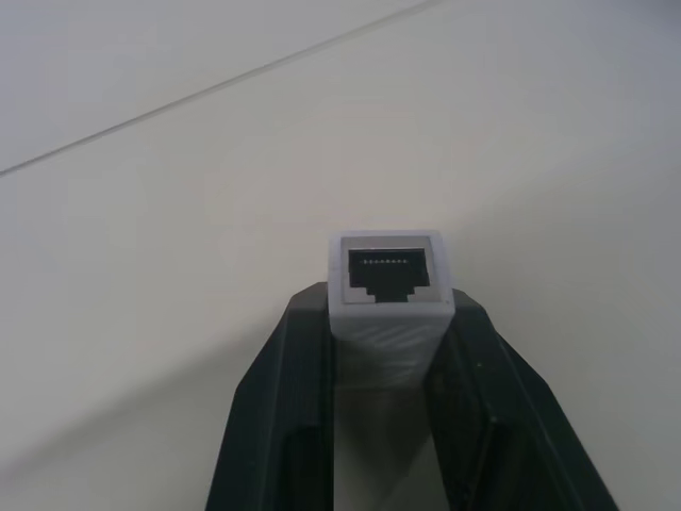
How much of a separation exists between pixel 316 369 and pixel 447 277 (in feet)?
0.092

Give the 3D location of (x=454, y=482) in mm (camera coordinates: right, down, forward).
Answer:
(19, 38, 69)

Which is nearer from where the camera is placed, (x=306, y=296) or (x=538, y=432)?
(x=538, y=432)

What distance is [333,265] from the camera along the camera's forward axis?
7.5 centimetres

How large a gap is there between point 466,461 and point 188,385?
0.061 m

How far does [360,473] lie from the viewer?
82 mm

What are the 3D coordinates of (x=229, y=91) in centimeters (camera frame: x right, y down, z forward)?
(-4.5, -6.7, 16.8)

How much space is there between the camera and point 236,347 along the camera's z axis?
0.098 metres

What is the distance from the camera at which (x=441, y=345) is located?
0.075 metres

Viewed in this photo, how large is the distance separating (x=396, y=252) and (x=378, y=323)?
0.013 metres

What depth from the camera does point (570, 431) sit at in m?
0.060

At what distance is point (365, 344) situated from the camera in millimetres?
75

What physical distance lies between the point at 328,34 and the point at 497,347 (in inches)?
6.30

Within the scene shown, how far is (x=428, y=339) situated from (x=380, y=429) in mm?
24

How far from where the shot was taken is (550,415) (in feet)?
0.199

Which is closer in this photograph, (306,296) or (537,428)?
(537,428)

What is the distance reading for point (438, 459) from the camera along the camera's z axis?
7.6cm

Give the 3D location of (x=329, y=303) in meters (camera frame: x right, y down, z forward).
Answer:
(-0.002, 0.008, 0.071)

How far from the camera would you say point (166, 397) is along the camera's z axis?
0.092 metres

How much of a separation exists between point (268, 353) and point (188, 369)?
0.124 ft
